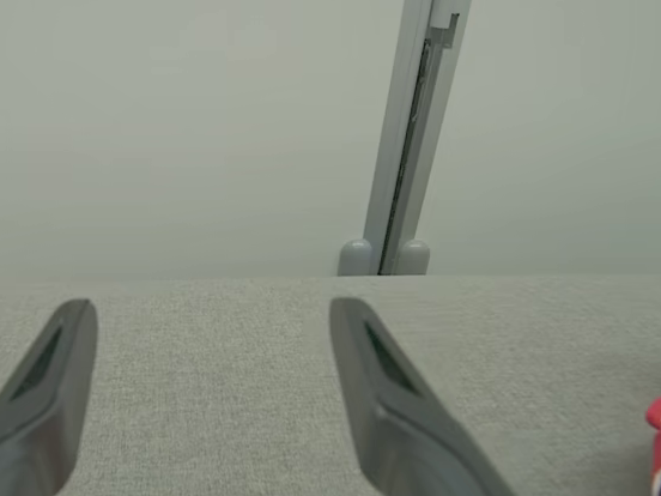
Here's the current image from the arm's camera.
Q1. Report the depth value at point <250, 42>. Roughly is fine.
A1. From the viewpoint of this photo, point <250, 42> is 62 cm away.

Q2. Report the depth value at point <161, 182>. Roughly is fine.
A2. From the viewpoint of this photo, point <161, 182> is 66 cm away.

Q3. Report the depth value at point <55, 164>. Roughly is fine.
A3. From the viewpoint of this photo, point <55, 164> is 62 cm away.

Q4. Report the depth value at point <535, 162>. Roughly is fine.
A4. From the viewpoint of this photo, point <535, 162> is 76 cm away.

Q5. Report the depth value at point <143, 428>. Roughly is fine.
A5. From the viewpoint of this photo, point <143, 428> is 25 cm away.

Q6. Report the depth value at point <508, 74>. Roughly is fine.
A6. From the viewpoint of this photo, point <508, 74> is 70 cm away.

